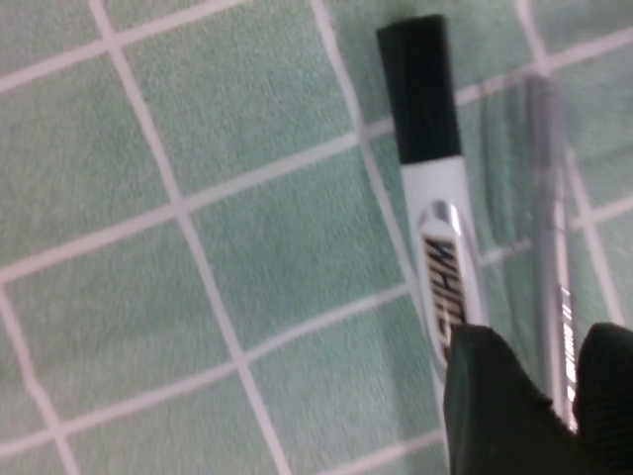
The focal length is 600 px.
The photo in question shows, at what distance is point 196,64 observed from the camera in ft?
0.480

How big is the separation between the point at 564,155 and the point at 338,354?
74mm

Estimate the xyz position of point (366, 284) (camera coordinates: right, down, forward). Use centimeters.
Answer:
(1.4, 1.0, 15.3)

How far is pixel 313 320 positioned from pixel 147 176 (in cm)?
5.4

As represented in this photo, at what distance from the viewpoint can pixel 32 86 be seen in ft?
0.475

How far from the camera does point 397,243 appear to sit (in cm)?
15.2

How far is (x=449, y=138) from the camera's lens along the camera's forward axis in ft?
0.449

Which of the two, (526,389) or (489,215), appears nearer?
(526,389)

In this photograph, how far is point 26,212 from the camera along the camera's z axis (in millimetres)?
147

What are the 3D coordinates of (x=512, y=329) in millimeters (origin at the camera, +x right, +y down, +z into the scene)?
(52, 22, 156)

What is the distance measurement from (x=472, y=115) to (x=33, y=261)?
11.4 centimetres

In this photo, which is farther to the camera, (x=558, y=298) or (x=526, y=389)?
(x=558, y=298)

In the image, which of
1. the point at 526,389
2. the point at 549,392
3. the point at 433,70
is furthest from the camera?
the point at 549,392

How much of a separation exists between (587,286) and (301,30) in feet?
0.316

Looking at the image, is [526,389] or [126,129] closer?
[526,389]

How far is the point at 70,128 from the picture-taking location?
0.146m

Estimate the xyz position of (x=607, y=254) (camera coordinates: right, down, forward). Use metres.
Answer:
(0.076, 0.002, 0.155)

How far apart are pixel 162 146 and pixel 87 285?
3.9 cm

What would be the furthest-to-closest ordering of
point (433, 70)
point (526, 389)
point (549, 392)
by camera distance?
point (549, 392) → point (433, 70) → point (526, 389)

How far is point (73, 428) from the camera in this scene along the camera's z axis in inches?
5.94

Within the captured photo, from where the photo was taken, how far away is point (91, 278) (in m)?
0.148

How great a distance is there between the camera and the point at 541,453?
0.067m

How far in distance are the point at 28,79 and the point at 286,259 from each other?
7.5 centimetres
